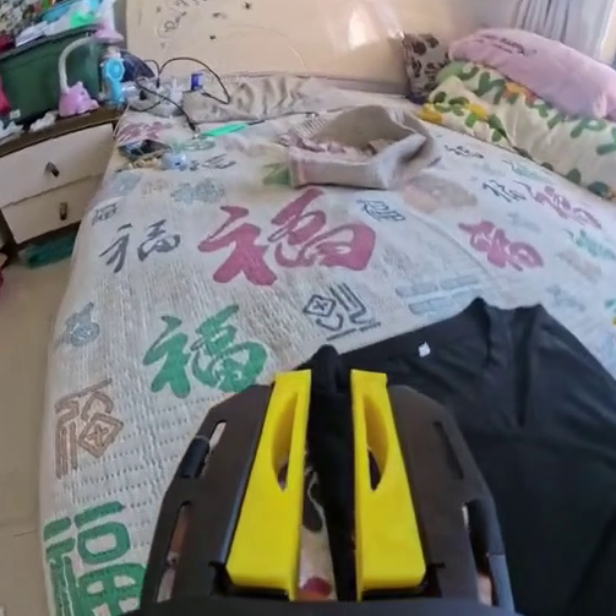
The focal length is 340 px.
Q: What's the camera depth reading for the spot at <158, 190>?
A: 537 millimeters
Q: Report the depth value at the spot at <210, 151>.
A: 686 millimeters
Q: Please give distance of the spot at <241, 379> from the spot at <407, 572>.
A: 231 millimeters
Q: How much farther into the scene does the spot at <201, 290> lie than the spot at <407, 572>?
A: 302 millimeters
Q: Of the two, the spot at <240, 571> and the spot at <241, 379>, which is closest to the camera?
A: the spot at <240, 571>
